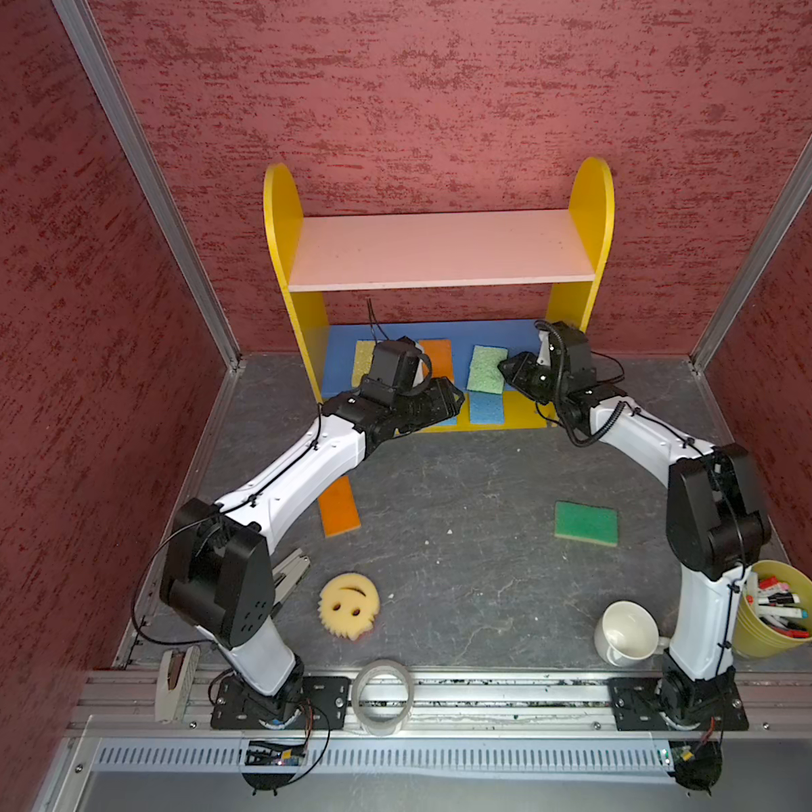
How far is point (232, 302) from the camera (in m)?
1.157
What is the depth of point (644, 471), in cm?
63.2
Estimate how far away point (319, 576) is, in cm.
88.0
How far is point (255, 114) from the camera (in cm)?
83.5
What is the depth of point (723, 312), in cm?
114.2
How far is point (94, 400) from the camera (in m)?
0.784
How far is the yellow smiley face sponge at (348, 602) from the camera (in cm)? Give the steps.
Edge pixels: (325, 579), (371, 625)
Physical size ≈ 11.0 cm
Size in pixels = √((371 - 325)² + (625 - 579)²) = 65 px
Focal length ≈ 490 px
Depth = focal length × physical size / size in pixels = 490 × 11.0 / 65 = 82.9 cm
